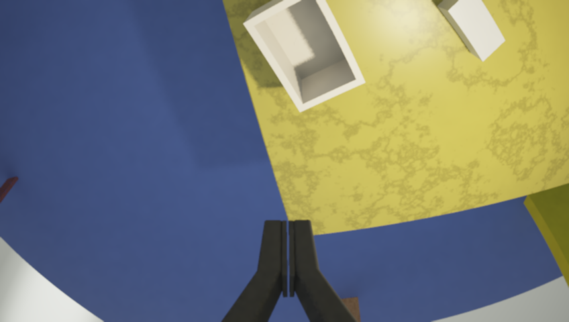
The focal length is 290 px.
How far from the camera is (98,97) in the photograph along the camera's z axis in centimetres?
128.6

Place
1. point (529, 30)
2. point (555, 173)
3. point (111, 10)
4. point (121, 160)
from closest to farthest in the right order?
point (529, 30) < point (555, 173) < point (111, 10) < point (121, 160)

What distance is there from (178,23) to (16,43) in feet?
3.55

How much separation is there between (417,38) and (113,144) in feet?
5.43

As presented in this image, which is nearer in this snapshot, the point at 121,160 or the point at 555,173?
the point at 555,173

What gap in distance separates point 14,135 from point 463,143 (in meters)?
2.50

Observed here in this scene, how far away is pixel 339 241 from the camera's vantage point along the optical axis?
1.99 m

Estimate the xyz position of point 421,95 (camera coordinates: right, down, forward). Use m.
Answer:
(0.197, -0.094, 0.374)

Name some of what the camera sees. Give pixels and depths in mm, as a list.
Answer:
- block (473, 25): 274 mm
- bin (304, 49): 339 mm

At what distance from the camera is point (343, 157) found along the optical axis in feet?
1.48

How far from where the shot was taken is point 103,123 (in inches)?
54.77

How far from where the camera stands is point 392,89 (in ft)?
1.22

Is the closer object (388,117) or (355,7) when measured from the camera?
(355,7)

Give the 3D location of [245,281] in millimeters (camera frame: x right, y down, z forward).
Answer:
(-348, 1087, 2428)

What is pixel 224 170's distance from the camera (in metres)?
1.58

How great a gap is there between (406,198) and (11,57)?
2.06m

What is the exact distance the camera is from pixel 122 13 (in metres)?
1.02

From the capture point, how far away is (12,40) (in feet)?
3.33
